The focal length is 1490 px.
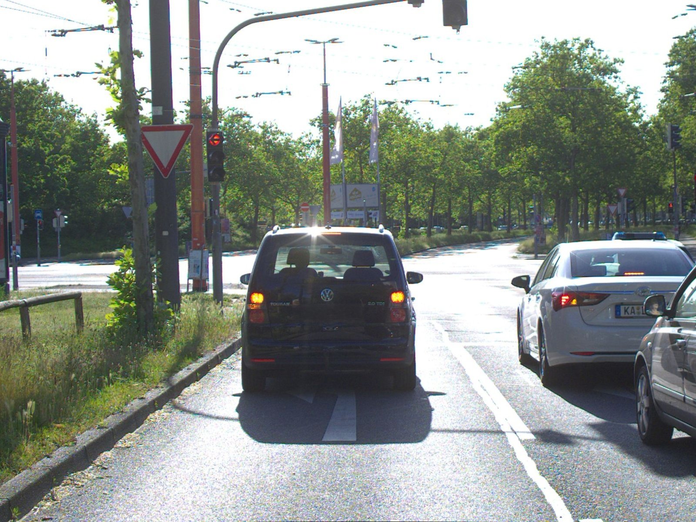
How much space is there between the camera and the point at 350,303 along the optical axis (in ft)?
45.6

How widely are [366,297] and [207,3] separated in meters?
33.3

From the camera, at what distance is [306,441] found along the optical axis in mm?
11191

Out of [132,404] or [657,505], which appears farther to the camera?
[132,404]

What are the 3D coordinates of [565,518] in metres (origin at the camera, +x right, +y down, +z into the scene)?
(1.18, 1.39, 8.07)

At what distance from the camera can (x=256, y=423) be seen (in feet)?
40.8

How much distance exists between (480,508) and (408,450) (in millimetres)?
2242

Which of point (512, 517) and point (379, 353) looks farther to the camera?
point (379, 353)

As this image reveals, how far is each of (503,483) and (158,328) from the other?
380 inches

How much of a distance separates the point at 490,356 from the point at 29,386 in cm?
849

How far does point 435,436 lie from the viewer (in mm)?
11496

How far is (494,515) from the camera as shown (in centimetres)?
832

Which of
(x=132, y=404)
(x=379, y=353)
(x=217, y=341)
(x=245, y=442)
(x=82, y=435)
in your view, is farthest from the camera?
(x=217, y=341)

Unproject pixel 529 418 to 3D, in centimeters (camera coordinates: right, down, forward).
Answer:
(153, 132, 1256)

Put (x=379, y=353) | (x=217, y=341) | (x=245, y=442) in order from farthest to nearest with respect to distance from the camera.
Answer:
(x=217, y=341) → (x=379, y=353) → (x=245, y=442)

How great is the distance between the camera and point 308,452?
10.6 meters

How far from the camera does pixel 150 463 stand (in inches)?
404

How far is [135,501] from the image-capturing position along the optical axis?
8.66m

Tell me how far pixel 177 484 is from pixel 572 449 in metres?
3.17

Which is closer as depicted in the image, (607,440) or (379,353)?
(607,440)

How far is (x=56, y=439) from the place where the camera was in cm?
995

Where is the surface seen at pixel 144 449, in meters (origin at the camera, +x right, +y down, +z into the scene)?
(-1.47, 1.35, 10.79)

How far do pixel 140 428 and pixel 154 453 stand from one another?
3.02 feet
